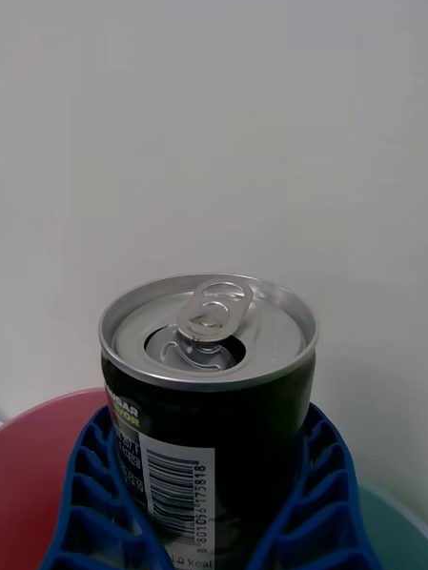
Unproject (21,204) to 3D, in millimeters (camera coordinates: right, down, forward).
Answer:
(-173, -72, 330)

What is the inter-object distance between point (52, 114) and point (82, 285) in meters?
0.144

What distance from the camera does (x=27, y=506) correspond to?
315mm

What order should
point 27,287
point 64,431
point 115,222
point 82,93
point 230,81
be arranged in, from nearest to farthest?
1. point 230,81
2. point 82,93
3. point 115,222
4. point 64,431
5. point 27,287

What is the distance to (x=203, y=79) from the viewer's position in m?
0.201

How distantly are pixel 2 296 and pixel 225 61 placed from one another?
1.220 ft

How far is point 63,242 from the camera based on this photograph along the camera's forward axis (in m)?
0.324

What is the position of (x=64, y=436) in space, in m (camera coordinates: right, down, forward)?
(-0.134, 0.135, 0.331)

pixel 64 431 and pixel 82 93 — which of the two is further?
pixel 64 431

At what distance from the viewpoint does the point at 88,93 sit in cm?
24.2

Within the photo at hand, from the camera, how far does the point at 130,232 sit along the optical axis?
27.8cm

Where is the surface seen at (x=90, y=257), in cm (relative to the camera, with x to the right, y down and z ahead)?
(-10.5, -2.3, 31.4)

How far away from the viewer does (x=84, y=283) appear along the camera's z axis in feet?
1.100

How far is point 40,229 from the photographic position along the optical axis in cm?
33.1

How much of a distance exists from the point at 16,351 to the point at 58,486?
211mm

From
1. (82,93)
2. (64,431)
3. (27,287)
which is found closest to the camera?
(82,93)

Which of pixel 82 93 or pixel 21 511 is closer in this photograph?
pixel 82 93

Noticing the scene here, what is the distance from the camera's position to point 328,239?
0.206m

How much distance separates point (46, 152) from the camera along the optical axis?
284 millimetres

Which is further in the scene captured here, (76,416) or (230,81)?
(76,416)

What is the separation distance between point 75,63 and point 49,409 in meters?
0.272

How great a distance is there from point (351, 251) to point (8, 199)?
0.300 metres

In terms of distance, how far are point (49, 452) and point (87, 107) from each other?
0.286 m
